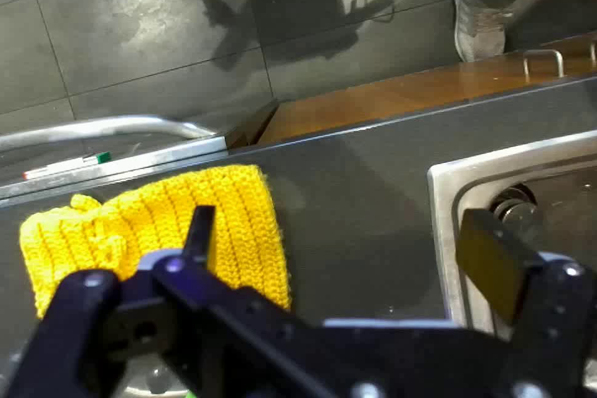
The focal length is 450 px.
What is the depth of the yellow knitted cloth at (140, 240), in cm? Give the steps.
Physical size ≈ 27.4 cm
Endpoints: (20, 245), (279, 236)
Size in pixels = √((279 − 20)² + (245 − 236)²) = 259 px
Depth = focal length × physical size ÷ size in pixels = 450 × 27.4 ÷ 259 = 47.6 cm
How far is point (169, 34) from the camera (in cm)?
128.5
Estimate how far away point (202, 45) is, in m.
1.278
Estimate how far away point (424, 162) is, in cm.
43.7
